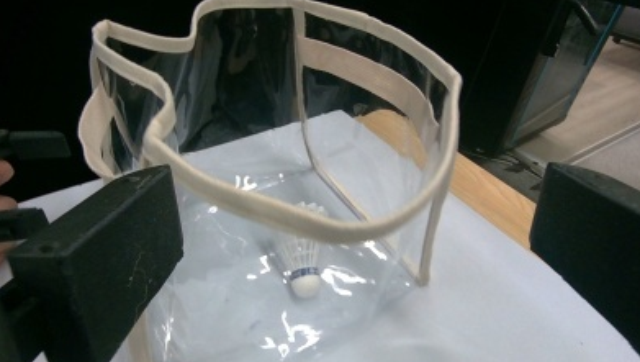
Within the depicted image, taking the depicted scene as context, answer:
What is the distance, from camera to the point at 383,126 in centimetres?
54.6

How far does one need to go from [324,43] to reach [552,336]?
32.3 centimetres

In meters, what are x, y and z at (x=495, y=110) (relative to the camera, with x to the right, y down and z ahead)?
(0.715, -0.287, 1.427)

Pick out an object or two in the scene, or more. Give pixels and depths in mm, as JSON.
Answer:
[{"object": "shuttlecock", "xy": [303, 271], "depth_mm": 338}]

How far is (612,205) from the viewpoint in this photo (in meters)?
0.068

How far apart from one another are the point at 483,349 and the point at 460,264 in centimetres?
8.5

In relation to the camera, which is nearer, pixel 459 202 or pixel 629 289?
pixel 629 289

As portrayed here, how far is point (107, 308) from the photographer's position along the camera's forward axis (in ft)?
0.208

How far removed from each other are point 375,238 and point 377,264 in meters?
0.238

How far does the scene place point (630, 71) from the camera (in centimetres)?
252.7

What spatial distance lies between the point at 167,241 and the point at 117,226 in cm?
1.9

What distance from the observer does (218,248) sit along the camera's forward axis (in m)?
0.362

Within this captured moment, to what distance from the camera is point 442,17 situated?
1295 mm

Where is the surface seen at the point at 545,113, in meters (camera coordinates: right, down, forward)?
(1.073, -0.319, 1.649)

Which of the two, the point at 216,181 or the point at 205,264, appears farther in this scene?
the point at 205,264

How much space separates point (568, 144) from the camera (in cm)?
178.6

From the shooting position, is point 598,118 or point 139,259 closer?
point 139,259

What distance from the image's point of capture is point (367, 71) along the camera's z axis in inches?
12.13
